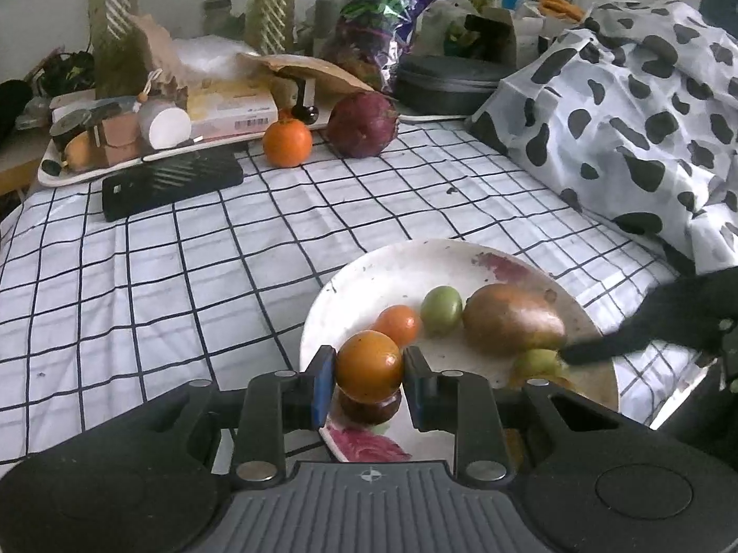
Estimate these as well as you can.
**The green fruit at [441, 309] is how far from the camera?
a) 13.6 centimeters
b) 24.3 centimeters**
b) 24.3 centimeters

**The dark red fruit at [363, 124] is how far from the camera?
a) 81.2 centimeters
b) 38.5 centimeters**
b) 38.5 centimeters

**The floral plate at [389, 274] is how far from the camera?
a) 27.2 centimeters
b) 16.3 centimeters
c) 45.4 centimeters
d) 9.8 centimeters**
a) 27.2 centimeters

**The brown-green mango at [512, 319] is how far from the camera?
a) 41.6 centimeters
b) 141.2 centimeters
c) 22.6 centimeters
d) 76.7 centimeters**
c) 22.6 centimeters

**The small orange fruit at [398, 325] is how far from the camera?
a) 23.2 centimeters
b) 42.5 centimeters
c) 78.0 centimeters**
a) 23.2 centimeters

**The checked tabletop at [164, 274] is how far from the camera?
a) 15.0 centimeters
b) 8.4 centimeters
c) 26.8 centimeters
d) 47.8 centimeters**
c) 26.8 centimeters

